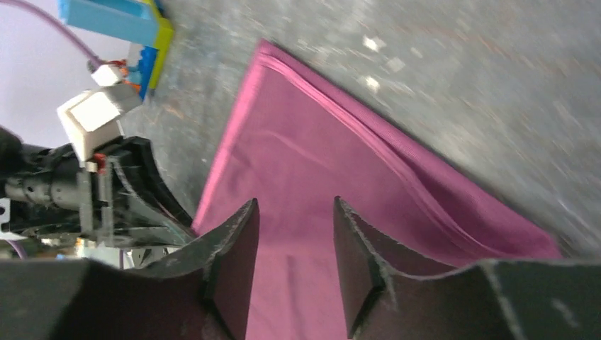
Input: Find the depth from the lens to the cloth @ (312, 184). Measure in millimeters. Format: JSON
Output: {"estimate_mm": 218}
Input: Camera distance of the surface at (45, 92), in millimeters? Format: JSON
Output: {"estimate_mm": 607}
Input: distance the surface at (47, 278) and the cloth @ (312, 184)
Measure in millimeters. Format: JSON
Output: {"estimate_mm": 189}
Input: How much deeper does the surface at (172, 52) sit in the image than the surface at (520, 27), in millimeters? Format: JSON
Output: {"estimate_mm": 281}
